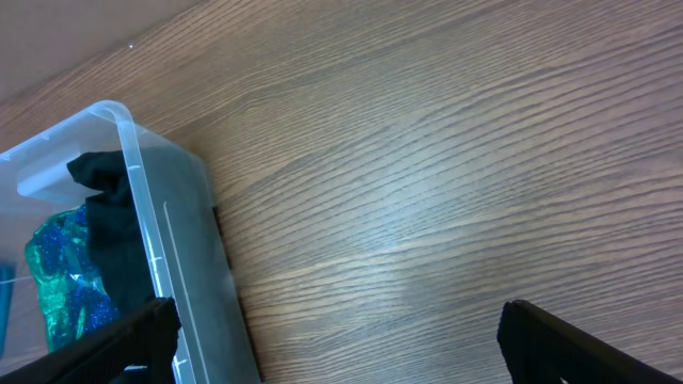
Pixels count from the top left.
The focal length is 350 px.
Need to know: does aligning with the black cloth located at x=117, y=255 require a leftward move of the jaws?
Yes
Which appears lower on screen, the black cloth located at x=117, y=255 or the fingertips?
The fingertips
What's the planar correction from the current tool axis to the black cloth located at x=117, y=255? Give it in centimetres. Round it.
22 cm to the left and 13 cm down
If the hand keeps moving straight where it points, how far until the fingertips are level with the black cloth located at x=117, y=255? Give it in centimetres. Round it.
21 cm
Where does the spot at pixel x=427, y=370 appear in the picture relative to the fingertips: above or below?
Below
